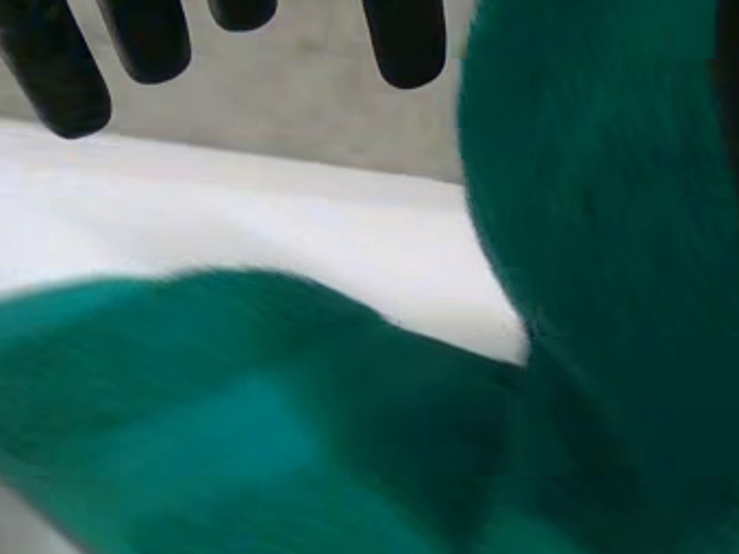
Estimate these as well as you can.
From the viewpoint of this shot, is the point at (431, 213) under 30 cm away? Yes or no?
no
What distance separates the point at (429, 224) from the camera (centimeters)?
The point at (429, 224) is at a depth of 64.2 cm.
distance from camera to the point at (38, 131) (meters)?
Relative to the camera, the point at (38, 131) sits at a depth of 0.645 m.
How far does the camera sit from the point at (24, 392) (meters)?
From the viewpoint of this photo, the point at (24, 392) is 0.233 m away.
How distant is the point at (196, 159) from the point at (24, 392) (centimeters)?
The vector from the point at (24, 392) to the point at (196, 159) has a length of 47.3 cm.
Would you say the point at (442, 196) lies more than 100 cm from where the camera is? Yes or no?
no
